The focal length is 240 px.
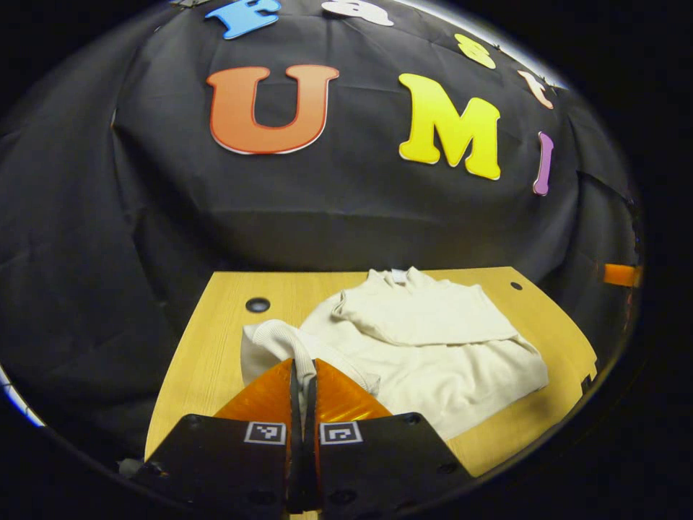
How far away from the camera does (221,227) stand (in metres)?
0.480

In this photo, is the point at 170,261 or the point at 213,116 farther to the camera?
the point at 170,261

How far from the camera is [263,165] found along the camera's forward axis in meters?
0.439

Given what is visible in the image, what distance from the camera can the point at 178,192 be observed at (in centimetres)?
40.7

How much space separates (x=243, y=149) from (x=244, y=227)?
0.209 m

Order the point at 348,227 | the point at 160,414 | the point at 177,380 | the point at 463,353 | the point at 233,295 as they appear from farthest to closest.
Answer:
the point at 348,227 → the point at 233,295 → the point at 463,353 → the point at 177,380 → the point at 160,414

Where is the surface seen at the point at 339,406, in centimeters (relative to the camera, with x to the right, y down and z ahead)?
(0.0, 7.1, 8.0)

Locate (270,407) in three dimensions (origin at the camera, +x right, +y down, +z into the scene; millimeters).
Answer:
(-29, 70, 74)

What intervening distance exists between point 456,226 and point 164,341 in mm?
939

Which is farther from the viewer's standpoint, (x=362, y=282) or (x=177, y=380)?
(x=362, y=282)

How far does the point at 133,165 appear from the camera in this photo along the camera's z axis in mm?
324

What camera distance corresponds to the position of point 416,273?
60.2 cm

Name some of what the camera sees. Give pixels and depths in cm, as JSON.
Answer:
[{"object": "garment", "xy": [424, 354], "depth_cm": 33.4}, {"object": "worktop", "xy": [193, 361], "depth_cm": 25.9}]

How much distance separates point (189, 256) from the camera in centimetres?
50.0

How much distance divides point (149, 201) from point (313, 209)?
1.340 ft

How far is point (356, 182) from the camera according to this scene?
0.498 metres

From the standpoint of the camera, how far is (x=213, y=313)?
0.365m

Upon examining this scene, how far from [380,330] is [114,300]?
609 millimetres
